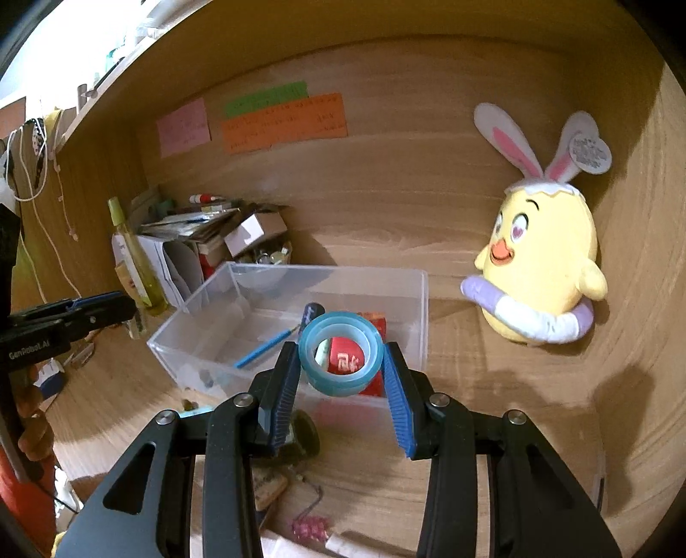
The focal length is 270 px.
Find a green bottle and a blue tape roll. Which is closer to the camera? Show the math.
Green bottle: pixel (146, 283), depth ≈ 36.7 cm
Blue tape roll: pixel (334, 324), depth ≈ 12.6 cm
Depths: 12.6 < 36.7
Closer to the camera: blue tape roll
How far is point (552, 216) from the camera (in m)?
0.177
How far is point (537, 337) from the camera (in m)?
0.178
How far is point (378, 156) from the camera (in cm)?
32.1
